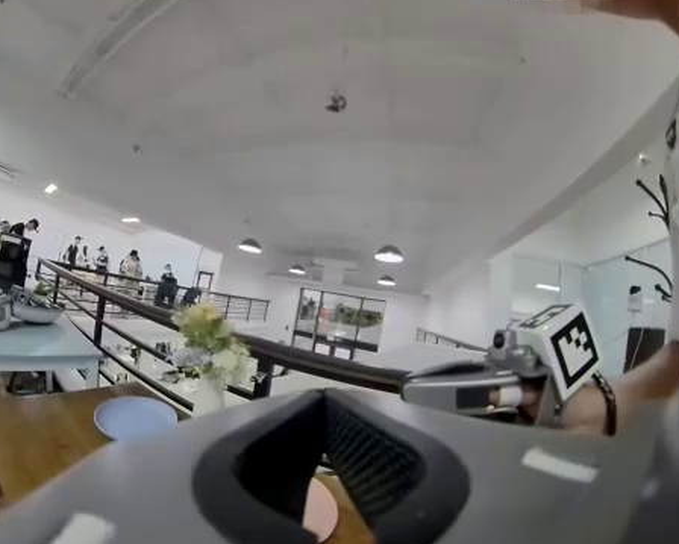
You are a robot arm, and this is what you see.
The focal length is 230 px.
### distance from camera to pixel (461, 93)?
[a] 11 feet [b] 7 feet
b

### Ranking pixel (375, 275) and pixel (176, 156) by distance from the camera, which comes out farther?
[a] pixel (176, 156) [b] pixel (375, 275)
b

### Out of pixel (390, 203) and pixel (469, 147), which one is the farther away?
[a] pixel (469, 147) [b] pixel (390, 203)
b

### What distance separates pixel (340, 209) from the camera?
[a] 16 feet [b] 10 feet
a

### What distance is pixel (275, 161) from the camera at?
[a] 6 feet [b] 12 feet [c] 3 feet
b

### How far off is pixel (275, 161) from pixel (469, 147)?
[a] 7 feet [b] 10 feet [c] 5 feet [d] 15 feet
b

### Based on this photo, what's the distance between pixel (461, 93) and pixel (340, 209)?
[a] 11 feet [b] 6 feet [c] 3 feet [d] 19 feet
a

